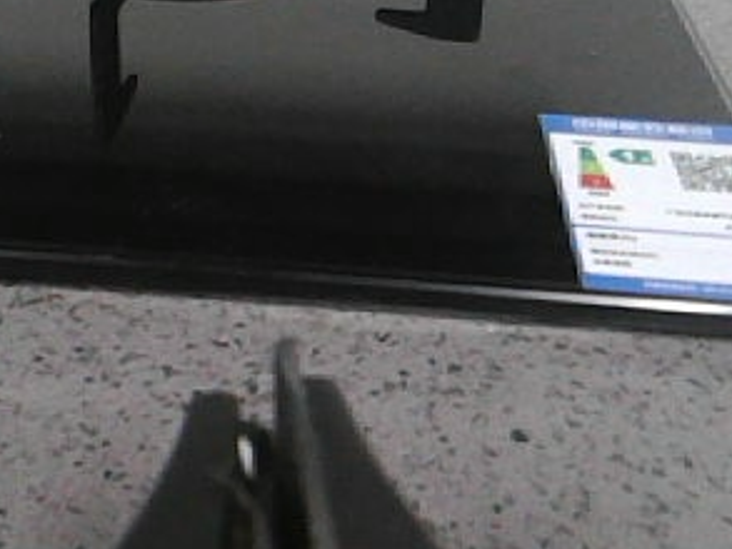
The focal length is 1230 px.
Prompt: Nearer to camera: the spot at pixel x=720, y=68, or the spot at pixel x=708, y=330? Answer in a sentence.
Response: Checking the spot at pixel x=720, y=68 against the spot at pixel x=708, y=330, the one with less depth is the spot at pixel x=708, y=330.

Prompt: How much distance lies between the spot at pixel x=708, y=330 and the spot at pixel x=528, y=515, point to point? Use centimeters. Answer in a sentence.
Response: In the real scene, the spot at pixel x=708, y=330 and the spot at pixel x=528, y=515 are separated by 5.9 centimeters, point to point.

Prompt: Tell me the distance between the camera and the spot at pixel x=366, y=480. Use centimeters. Answer in a sentence.
Response: The spot at pixel x=366, y=480 appears at a camera distance of 9.5 centimeters.

Prompt: Length of the straight line joining the spot at pixel x=720, y=68 and the spot at pixel x=68, y=492? Use centimeters. Answer in a sentence.
Response: A straight line from the spot at pixel x=720, y=68 to the spot at pixel x=68, y=492 would be 21.6 centimeters long.

